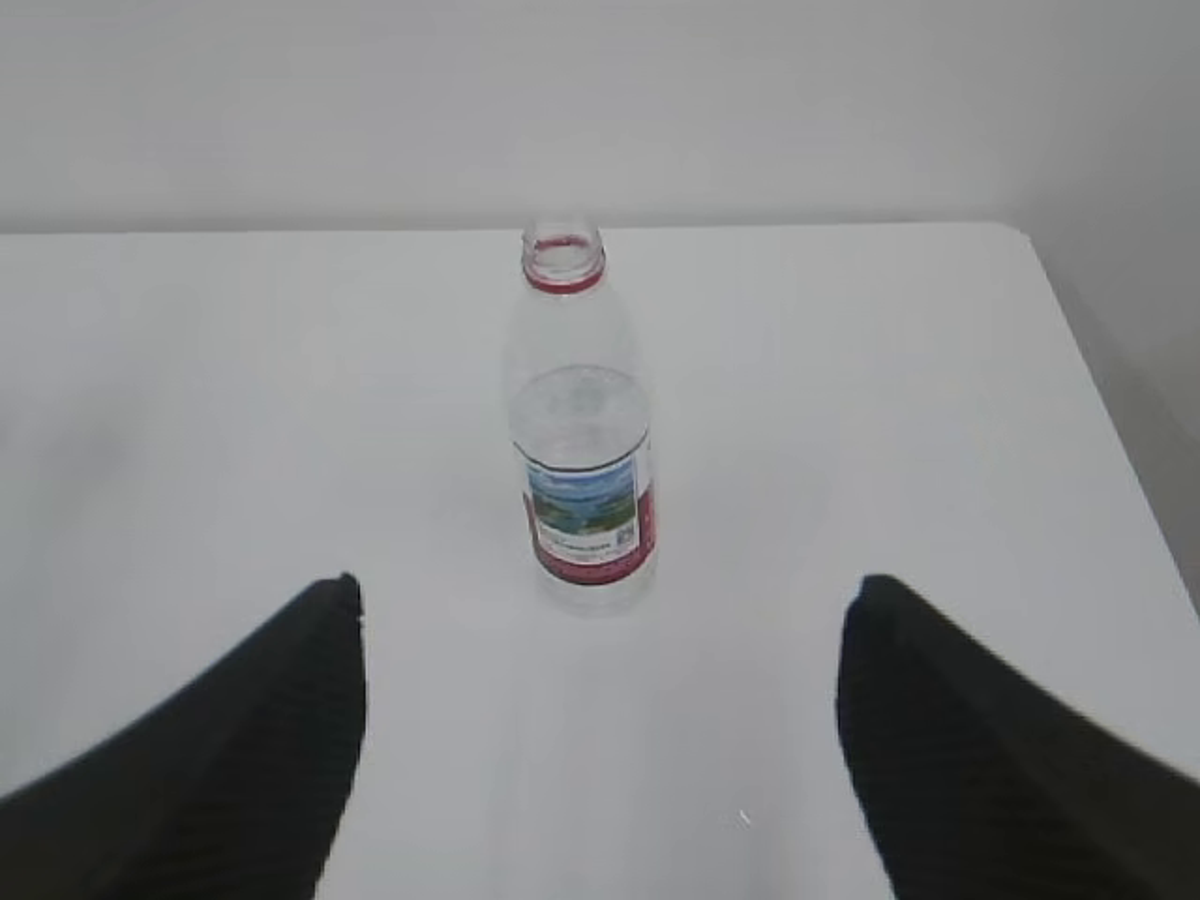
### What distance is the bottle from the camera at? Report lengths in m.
About 0.370 m.

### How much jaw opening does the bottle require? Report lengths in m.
About 0.060 m.

